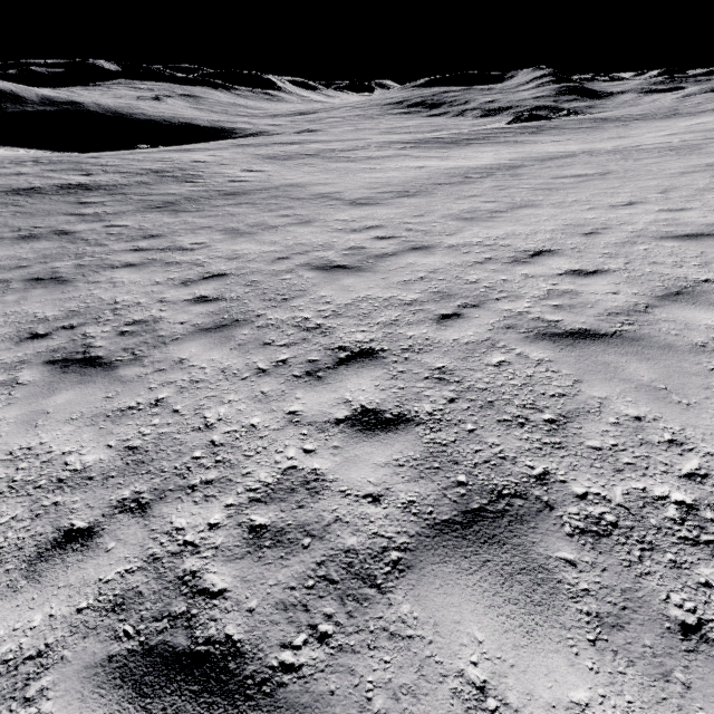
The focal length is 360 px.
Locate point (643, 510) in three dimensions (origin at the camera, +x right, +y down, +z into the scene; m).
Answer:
(1.73, 0.93, 2.16)

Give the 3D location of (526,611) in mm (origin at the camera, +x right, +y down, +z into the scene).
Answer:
(858, 1294, 1812)

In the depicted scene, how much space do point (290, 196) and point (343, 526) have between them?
12.9 metres

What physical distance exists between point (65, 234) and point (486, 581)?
12745 mm

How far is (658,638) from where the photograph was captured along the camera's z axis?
5.45 feet

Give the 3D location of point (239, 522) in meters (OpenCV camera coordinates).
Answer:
(-0.80, 1.12, 2.41)

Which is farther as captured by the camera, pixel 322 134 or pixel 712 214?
pixel 322 134

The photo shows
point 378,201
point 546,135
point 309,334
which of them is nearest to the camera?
point 309,334

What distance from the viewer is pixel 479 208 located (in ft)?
31.1

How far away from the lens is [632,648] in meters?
1.64

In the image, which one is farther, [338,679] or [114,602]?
[114,602]

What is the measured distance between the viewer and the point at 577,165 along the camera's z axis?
14.2m

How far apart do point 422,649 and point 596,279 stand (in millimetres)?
5002

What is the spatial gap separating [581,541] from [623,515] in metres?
0.34

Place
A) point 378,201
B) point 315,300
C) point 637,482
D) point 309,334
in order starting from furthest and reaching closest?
point 378,201 > point 315,300 > point 309,334 > point 637,482

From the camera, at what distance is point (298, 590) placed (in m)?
2.01

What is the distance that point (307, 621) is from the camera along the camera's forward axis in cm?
188

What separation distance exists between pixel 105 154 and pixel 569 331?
72211 mm

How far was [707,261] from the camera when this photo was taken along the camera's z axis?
16.2ft

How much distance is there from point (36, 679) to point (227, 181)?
18672mm

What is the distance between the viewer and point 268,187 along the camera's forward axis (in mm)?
15023

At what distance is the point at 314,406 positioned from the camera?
11.0 feet

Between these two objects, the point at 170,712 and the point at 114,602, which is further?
the point at 114,602
